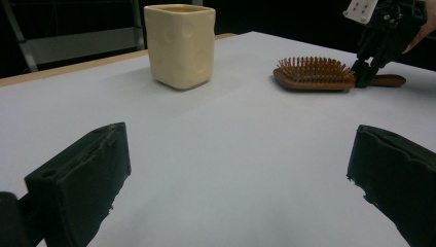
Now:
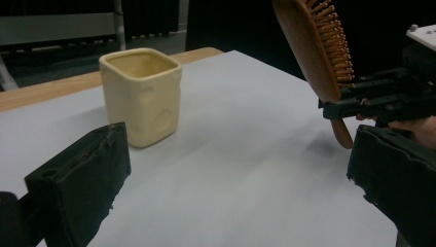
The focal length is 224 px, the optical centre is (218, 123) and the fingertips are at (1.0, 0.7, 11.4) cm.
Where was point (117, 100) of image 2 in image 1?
[159, 42]
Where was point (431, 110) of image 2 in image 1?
out of view
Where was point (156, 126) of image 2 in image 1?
[196, 66]
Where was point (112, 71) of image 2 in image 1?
[155, 11]
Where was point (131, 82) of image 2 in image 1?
[173, 16]
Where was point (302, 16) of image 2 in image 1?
out of view
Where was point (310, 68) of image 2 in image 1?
out of view
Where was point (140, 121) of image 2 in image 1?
[182, 58]
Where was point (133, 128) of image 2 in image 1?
[174, 66]
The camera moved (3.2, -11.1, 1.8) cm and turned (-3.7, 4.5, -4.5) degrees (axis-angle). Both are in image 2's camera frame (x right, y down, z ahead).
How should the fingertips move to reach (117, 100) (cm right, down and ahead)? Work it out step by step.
Same point in image 1: (159, 42)
Lens distortion: small
With the camera's turn undone = (159, 42) rotated by (3.7, -4.5, 4.5) degrees = (145, 18)
Parallax in y = 18 - 100 = -82 px
Pixels from centre = 18 - 123 = -105 px
Depth = (focal length × move down - pixels from centre × move ahead) / parallax = (224 × (-11.1) - (-105) × 1.8) / (-82) = (-2486.4 - (-189)) / (-82) = -2297.4 / (-82) = 28.0 cm
Right of the camera = (x - centre x) × depth / focal length = (117 - 218) × 28.0 / 224 = -12.6 cm
Down from the camera = (y - centre y) × depth / focal length = (100 - 123) × 28.0 / 224 = -2.9 cm
From the fingertips = (right, down, depth) - fingertips = (-12.6, -2.9, 28.0) - (1.0, 0.7, 11.4) = (-13.6, -3.6, 16.6) cm
Between the fingers? no
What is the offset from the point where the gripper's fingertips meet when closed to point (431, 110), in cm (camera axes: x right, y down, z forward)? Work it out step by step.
Same point in image 1: out of view, so can't triangulate
Depth by eye ≈ 24.7 cm
Right of the camera ≈ 23.8 cm
Down from the camera ≈ -1.5 cm
From the fingertips = (right, down, depth) - fingertips = (23.8, -1.5, 24.7) - (1.0, 0.7, 11.4) = (22.8, -2.2, 13.3) cm
Between the fingers? no
